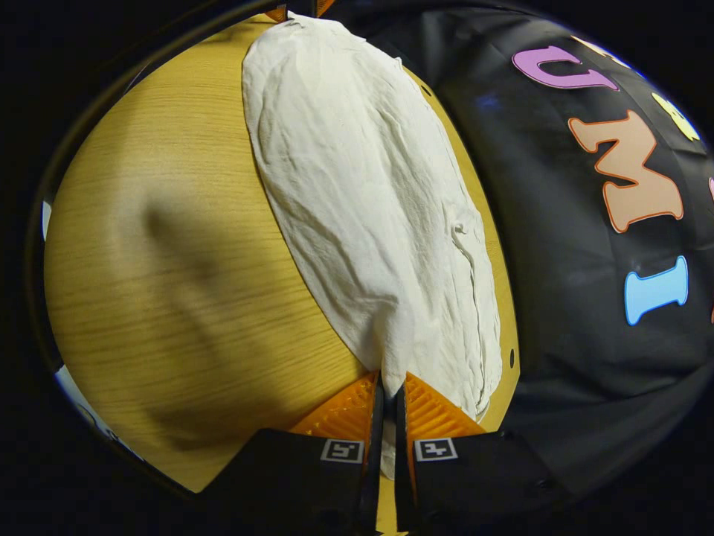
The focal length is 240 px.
true distance pixel (236,195) to pixel (280,247) - 38 mm
which nearer pixel (259,334) or pixel (438,298) - Pixel (259,334)
viewer distance to pixel (425,275) - 184 mm
closest to lens, pixel (532,170) or pixel (280,247) - Pixel (280,247)
pixel (236,195) observed depth - 102 mm
distance camera to pixel (385,96) - 200 mm
